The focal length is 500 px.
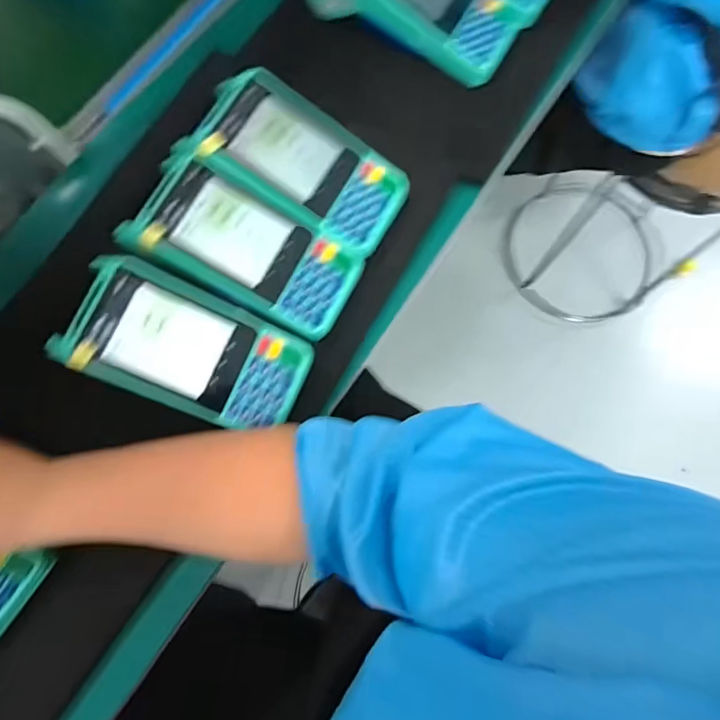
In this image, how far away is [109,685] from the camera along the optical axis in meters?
0.33

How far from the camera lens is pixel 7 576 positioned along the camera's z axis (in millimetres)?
320

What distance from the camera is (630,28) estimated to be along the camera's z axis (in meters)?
0.57

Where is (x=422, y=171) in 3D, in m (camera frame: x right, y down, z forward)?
(0.059, -0.176, 0.468)

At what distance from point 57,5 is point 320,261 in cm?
47.4

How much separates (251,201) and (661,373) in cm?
116.4

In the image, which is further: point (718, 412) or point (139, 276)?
point (718, 412)

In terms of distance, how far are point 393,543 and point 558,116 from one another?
0.73m

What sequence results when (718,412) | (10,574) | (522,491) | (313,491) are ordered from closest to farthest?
(522,491) < (313,491) < (10,574) < (718,412)

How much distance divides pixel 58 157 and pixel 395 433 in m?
0.36

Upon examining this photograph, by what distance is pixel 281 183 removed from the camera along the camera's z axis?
0.37m

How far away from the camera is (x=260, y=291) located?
358 mm

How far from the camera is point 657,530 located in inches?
6.57

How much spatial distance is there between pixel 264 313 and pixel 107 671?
25.8cm

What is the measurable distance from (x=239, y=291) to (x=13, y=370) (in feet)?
0.63

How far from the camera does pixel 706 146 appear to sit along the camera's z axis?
709mm

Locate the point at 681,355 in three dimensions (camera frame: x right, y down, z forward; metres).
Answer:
(0.751, -0.011, 1.168)

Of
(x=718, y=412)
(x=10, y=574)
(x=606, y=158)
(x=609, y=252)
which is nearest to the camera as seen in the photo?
(x=10, y=574)

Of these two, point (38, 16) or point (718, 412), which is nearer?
point (38, 16)

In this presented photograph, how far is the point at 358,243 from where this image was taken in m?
0.38

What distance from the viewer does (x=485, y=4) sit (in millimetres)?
433

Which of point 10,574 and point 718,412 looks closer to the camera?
point 10,574

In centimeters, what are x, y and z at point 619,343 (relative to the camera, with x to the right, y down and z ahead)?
(64.2, -4.2, 123.6)
